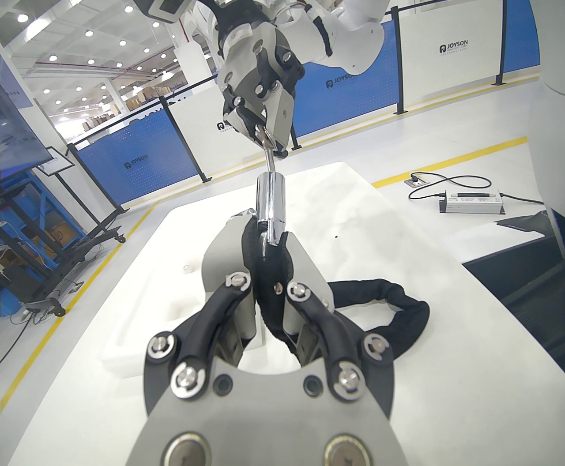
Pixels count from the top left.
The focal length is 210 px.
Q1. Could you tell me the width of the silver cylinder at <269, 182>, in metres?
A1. 0.017 m wide.

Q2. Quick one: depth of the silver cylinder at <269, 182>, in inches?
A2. The silver cylinder at <269, 182> sits about 5.3 in away.

